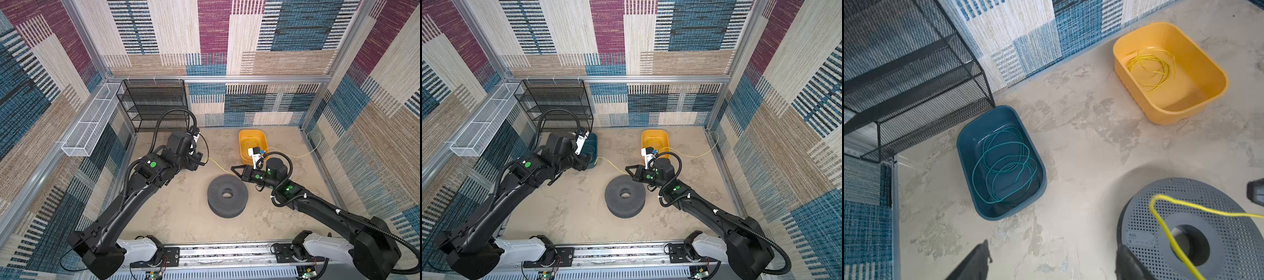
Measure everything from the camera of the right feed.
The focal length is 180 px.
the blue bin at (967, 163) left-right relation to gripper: Left.
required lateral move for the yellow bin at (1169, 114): Right.
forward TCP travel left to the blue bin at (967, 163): 0.321 m.
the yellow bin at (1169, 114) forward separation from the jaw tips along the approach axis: 0.301 m.
